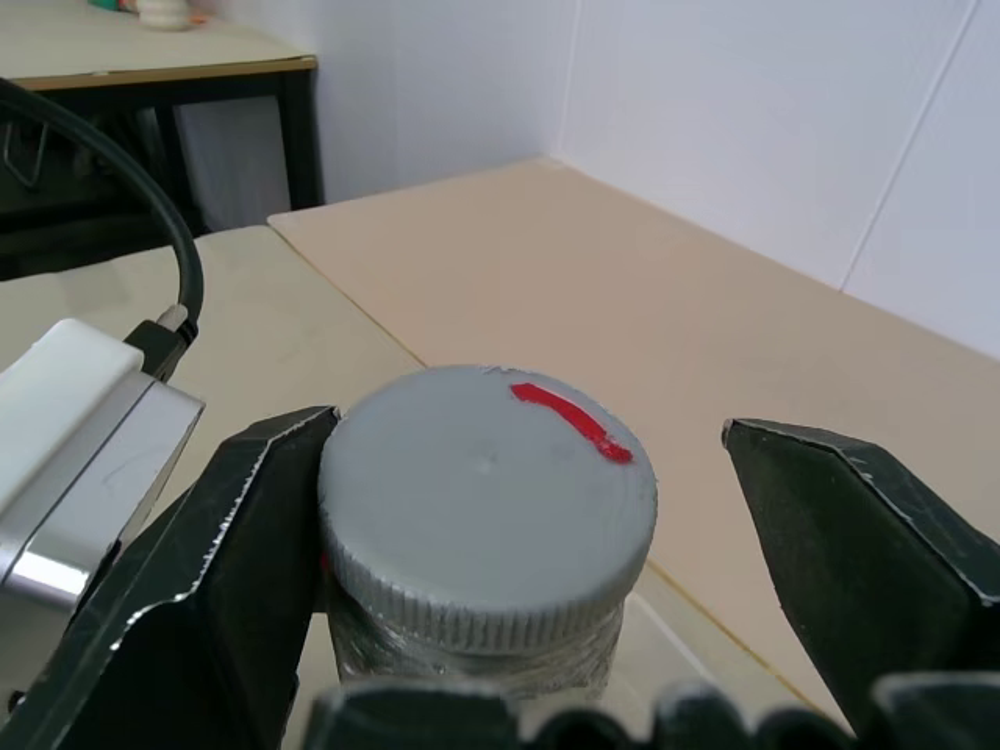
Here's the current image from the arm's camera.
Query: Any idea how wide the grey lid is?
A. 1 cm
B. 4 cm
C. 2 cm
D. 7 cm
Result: B. 4 cm
